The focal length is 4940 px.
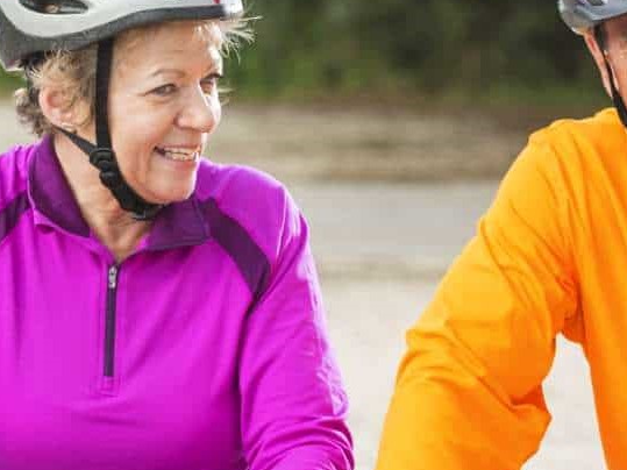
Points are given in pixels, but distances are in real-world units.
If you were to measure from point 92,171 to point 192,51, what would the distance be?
0.23m

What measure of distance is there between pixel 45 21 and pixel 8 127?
43158 mm

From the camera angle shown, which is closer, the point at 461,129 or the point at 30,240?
the point at 30,240

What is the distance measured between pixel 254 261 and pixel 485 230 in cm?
30

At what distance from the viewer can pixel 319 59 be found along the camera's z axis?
62466mm

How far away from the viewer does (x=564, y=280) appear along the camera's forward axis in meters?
6.31

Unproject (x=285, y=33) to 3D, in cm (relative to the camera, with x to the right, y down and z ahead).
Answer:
(-36, -258, 6312)

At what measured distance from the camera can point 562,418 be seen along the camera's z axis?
20507 mm

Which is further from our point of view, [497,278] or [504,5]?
[504,5]

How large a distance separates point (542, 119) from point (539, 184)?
154 ft

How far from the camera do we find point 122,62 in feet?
21.0

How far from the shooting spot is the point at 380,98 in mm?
59895

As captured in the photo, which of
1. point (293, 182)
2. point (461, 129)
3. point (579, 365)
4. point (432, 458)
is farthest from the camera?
point (461, 129)

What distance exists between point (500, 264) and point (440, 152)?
39414 mm

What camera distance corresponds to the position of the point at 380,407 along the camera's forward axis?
2049 cm

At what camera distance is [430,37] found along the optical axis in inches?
2454

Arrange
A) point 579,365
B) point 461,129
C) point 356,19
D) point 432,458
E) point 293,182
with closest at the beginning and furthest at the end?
1. point 432,458
2. point 579,365
3. point 293,182
4. point 461,129
5. point 356,19

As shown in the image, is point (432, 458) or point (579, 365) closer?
point (432, 458)

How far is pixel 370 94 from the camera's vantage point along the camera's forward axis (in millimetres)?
60536

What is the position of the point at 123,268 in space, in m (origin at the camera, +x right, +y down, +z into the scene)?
(-0.25, 0.04, 6.40)

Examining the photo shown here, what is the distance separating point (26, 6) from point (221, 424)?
0.64 metres

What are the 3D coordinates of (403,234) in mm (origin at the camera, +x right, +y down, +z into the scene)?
(598, -4, 32956)

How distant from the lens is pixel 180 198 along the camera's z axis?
20.9 ft
